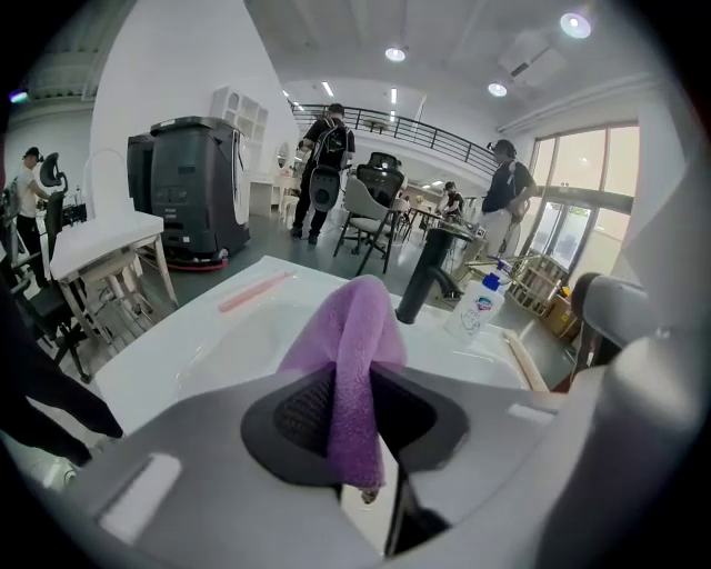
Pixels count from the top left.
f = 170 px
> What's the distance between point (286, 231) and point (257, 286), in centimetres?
I'd say 212.1 cm.
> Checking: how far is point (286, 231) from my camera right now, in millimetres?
That's 2179 mm.
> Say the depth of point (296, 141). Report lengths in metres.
3.364 m, roughly.
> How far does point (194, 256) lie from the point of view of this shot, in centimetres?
I'd estimate 91.1 cm.
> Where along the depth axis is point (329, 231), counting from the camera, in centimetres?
About 262.5 cm from the camera.
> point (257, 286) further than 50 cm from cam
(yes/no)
no
